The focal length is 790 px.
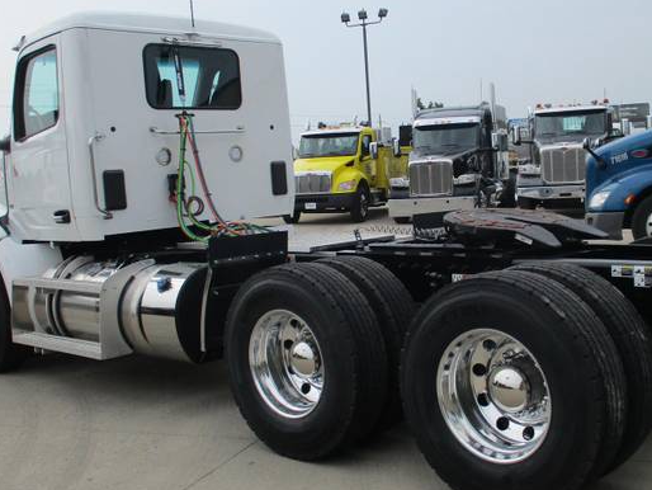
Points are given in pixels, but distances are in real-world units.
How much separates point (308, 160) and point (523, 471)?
58.1 ft

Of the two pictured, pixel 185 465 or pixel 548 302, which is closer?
pixel 548 302

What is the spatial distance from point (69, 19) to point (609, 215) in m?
8.08

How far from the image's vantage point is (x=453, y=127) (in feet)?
61.4

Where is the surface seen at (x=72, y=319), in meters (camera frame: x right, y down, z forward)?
(-1.90, 0.56, 6.10)

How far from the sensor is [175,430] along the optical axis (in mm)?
5182

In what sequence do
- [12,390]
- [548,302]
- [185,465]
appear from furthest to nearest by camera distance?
1. [12,390]
2. [185,465]
3. [548,302]

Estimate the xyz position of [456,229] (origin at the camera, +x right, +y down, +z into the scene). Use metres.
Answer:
(0.78, -0.10, 4.69)

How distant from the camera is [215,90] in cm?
640

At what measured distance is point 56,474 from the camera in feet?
15.0

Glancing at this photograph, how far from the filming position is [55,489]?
172 inches

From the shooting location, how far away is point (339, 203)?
19825 mm

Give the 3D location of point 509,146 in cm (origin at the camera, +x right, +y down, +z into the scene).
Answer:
(522, -280, 2208)

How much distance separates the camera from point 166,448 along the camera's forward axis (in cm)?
486

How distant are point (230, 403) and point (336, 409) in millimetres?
1736

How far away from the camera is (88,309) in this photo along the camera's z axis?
5939mm

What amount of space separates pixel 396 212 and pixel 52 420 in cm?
1268

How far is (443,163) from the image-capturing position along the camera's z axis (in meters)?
17.3

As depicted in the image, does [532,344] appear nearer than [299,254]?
Yes

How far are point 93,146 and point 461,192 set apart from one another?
1267 centimetres

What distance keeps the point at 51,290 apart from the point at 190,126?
5.43 ft

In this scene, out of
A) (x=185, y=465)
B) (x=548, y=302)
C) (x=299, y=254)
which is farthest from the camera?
(x=299, y=254)

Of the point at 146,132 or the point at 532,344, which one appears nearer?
the point at 532,344
